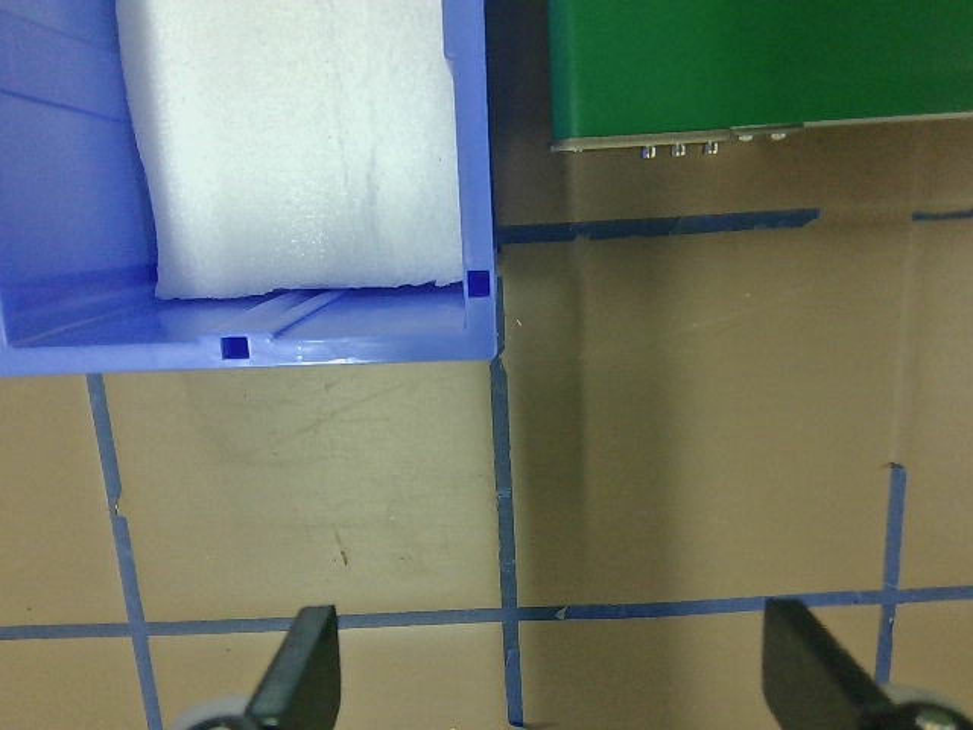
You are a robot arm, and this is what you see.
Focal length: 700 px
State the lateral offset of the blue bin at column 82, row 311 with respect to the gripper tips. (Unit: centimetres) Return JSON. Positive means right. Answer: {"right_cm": -19.9}
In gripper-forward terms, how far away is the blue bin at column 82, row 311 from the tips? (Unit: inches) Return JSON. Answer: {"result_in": 6.6}
